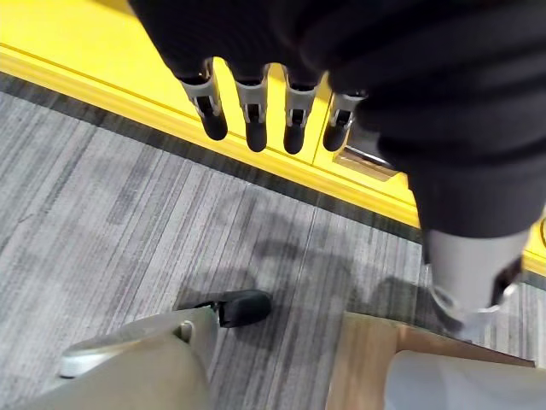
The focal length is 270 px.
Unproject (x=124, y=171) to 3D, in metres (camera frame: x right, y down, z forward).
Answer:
(-0.358, -0.113, 0.585)

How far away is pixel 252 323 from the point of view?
0.550 meters

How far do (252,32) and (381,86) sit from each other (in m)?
0.035

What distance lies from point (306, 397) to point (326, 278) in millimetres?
247

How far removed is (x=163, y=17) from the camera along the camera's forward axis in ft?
0.213

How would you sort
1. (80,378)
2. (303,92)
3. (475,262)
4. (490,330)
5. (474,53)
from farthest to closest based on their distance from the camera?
1. (490,330)
2. (80,378)
3. (303,92)
4. (475,262)
5. (474,53)

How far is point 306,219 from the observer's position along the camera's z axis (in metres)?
0.639

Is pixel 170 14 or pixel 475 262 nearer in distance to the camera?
pixel 170 14

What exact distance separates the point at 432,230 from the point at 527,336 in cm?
89.3

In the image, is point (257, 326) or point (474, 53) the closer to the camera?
point (474, 53)

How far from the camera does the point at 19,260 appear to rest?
1.676 ft

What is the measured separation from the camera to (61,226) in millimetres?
539

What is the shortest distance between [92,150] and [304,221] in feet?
1.688

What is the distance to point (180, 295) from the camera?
1.802 ft

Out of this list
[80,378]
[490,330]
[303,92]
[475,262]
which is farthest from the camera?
[490,330]

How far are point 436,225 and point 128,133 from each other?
0.697 metres

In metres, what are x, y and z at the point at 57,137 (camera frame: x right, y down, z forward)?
(-0.505, -0.189, 0.574)

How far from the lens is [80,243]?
1.772 ft

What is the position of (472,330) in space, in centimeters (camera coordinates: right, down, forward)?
(10.6, 6.1, 14.3)

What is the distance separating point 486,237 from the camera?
0.079 metres

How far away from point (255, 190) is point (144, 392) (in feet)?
1.663

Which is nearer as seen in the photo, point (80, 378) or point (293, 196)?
point (80, 378)

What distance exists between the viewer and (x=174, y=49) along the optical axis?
0.246 feet
